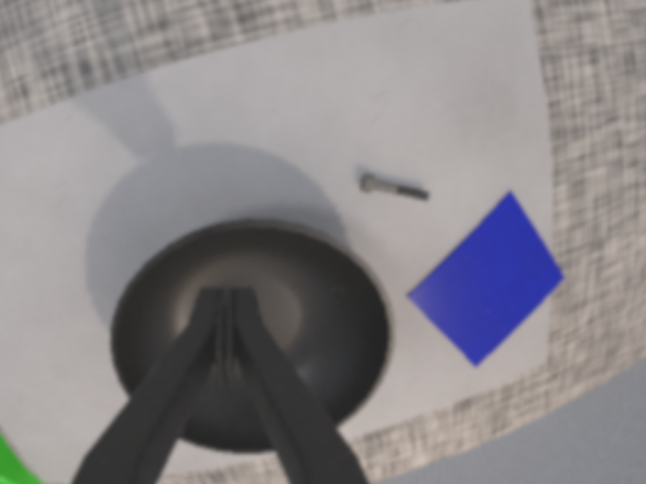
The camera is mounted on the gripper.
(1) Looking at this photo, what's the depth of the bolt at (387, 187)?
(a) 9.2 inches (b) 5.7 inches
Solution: (a)
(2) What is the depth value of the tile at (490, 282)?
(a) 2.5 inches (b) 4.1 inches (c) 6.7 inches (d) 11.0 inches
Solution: (d)
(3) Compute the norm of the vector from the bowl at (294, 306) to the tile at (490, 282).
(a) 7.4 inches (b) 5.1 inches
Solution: (b)
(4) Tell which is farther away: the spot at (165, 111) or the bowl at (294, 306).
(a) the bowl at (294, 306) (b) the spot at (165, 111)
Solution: (a)
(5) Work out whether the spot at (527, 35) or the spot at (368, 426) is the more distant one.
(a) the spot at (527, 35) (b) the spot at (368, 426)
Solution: (b)
